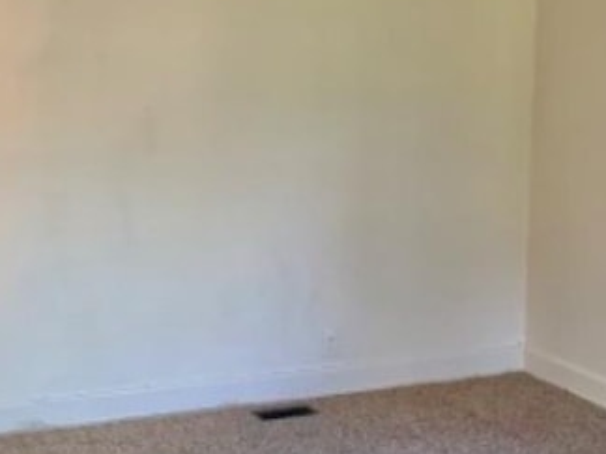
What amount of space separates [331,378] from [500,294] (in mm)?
965

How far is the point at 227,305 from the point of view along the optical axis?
531cm

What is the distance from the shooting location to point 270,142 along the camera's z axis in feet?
17.4

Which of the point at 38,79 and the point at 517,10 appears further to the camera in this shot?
the point at 517,10

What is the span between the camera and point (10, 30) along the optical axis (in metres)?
4.72

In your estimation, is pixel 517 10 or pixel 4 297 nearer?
pixel 4 297

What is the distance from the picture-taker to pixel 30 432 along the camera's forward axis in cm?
490

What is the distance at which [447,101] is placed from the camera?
5.65 metres

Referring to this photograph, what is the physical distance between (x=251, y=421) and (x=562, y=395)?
58.1 inches

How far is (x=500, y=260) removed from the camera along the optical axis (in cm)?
590

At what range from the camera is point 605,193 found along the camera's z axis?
539cm

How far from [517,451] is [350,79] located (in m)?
1.77

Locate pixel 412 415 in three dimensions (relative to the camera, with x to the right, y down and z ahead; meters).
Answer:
(0.47, 0.82, 5.25)

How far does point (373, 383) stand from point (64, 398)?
148 centimetres

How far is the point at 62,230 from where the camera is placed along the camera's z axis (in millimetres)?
4939

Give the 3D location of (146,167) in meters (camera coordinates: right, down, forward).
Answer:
(-0.66, -0.25, 5.07)

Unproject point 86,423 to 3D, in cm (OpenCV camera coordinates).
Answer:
(-91, 83, 503)

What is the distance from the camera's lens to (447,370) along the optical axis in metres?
5.83

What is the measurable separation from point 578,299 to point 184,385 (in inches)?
72.4

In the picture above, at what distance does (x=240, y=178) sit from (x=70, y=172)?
76cm
